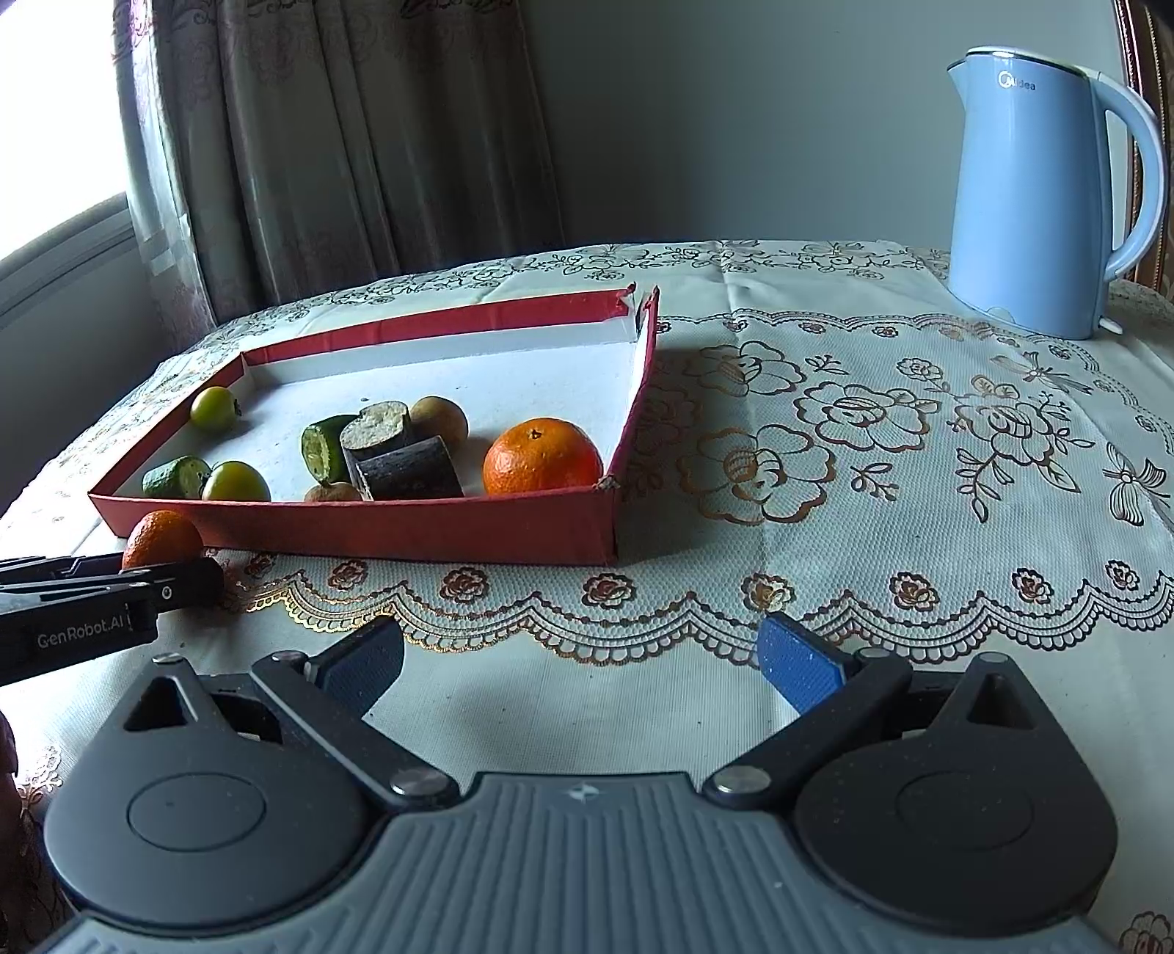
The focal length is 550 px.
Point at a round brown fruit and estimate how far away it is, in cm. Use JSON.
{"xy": [434, 415], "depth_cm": 24.4}
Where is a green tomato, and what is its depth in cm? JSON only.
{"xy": [213, 409], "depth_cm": 31.2}
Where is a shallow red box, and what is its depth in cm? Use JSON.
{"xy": [572, 356], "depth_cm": 32.2}
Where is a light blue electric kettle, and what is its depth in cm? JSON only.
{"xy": [1012, 233], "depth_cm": 28.7}
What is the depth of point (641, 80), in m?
0.908
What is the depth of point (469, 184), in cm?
104.9
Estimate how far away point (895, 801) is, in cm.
4.6
